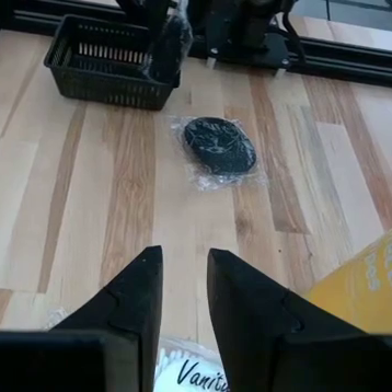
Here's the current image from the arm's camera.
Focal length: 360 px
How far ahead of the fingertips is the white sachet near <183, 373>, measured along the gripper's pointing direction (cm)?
10.8
